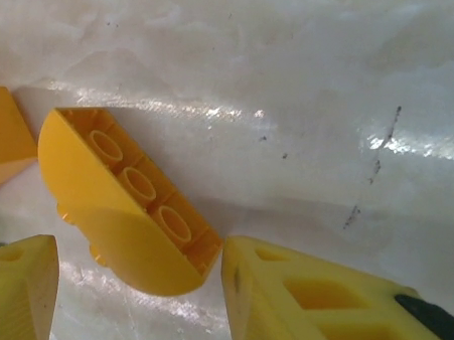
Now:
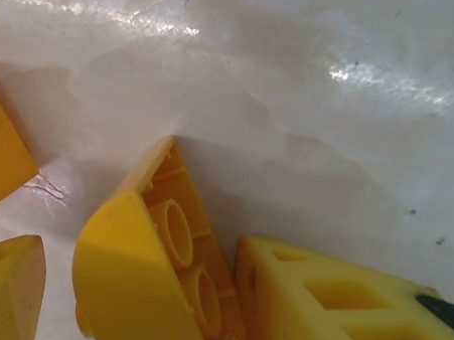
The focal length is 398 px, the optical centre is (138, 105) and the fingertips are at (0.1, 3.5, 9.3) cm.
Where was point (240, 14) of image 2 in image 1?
[146, 30]
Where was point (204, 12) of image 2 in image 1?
[126, 32]
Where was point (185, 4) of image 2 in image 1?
[116, 29]
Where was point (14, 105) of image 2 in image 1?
[24, 107]
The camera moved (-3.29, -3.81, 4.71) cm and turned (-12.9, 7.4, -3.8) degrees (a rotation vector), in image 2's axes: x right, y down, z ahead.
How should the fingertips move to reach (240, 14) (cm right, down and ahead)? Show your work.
Same point in image 1: (146, 30)
Lens distortion: small
Corrected for the turn = (146, 30) rotated by (12.9, -7.4, 3.8) degrees = (101, -70)
Shift in x = 101 - 240 = -139 px
Pixels from centre = 101 - 138 = -37 px
Depth = (focal length · move right - pixels from centre · move ahead) / shift = (398 · (-3.29) - (-37) · 4.71) / (-139) = (-1309.42 - (-174.27)) / (-139) = -1135.15 / (-139) = 8.2 cm
Right of the camera = (x - centre x) · depth / focal length = (240 - 138) · 8.2 / 398 = 2.1 cm
Down from the camera = (y - centre y) · depth / focal length = (14 - 105) · 8.2 / 398 = -1.9 cm
Offset = (right, down, depth) - fingertips = (2.1, -1.9, 8.2) - (0.1, 3.5, 9.3) = (2.0, -5.4, -1.1) cm
Between the fingers? no
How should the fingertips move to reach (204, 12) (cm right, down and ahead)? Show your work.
Same point in image 1: (126, 32)
Lens distortion: small
Corrected for the turn = (126, 32) rotated by (12.9, -7.4, 3.8) degrees = (80, -70)
Shift in x = 80 - 204 = -124 px
Pixels from centre = 80 - 138 = -58 px
Depth = (focal length · move right - pixels from centre · move ahead) / shift = (398 · (-3.29) - (-58) · 4.71) / (-124) = (-1309.42 - (-273.18)) / (-124) = -1036.24 / (-124) = 8.4 cm
Right of the camera = (x - centre x) · depth / focal length = (204 - 138) · 8.4 / 398 = 1.4 cm
Down from the camera = (y - centre y) · depth / focal length = (12 - 105) · 8.4 / 398 = -2.0 cm
Offset = (right, down, depth) - fingertips = (1.4, -2.0, 8.4) - (0.1, 3.5, 9.3) = (1.3, -5.5, -0.9) cm
Between the fingers? no
